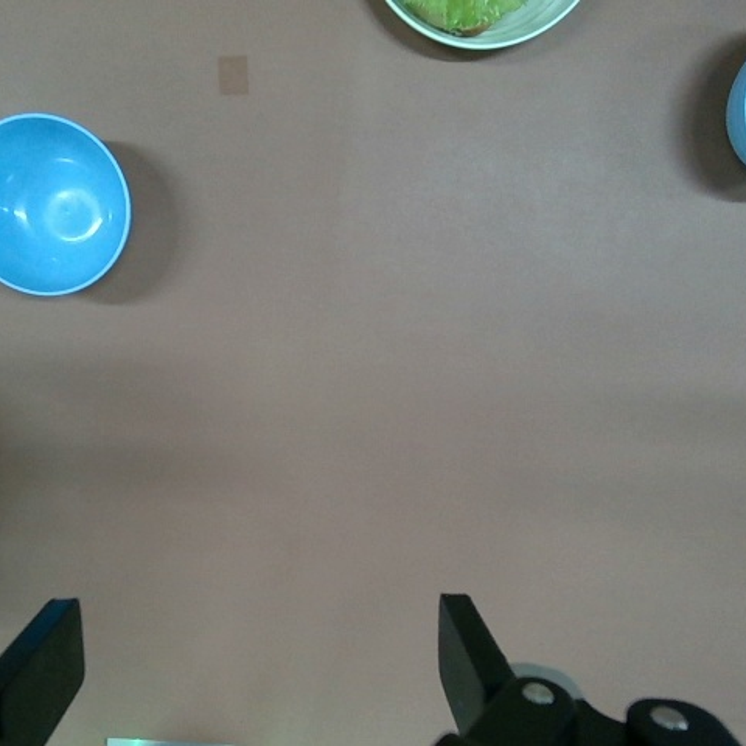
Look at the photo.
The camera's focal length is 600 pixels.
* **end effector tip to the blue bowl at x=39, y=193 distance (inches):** 17.5
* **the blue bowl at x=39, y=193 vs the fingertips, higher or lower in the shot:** higher
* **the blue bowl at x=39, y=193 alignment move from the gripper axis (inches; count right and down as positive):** (-8.1, -7.3)
